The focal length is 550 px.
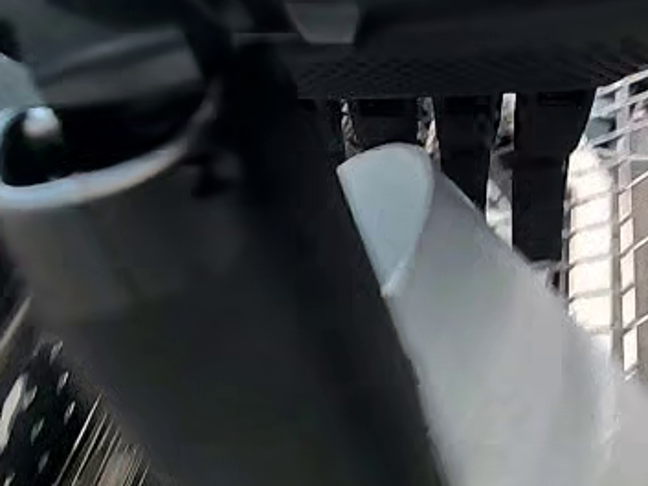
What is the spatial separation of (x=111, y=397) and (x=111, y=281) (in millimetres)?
15

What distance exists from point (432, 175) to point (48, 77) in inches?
2.68

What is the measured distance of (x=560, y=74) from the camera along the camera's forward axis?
0.068 meters

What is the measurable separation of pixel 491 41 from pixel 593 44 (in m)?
0.012

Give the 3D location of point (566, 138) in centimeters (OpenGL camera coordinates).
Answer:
(5.0, 2.2, -10.9)

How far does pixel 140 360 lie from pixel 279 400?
0.014 metres

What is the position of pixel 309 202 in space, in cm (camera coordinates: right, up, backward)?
(-0.1, 0.4, -5.8)

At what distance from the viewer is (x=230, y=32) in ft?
0.179

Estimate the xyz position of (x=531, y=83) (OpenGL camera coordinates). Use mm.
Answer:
(28, 22, -72)

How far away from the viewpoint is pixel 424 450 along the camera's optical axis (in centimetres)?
7.6

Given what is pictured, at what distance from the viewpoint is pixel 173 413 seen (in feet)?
0.200

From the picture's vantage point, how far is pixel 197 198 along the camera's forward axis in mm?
52

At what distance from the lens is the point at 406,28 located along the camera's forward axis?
5.7 cm

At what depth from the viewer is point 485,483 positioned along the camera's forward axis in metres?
0.109

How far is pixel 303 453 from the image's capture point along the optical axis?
0.065 m

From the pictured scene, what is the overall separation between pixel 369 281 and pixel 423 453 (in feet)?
0.091

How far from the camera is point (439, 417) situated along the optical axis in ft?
0.346
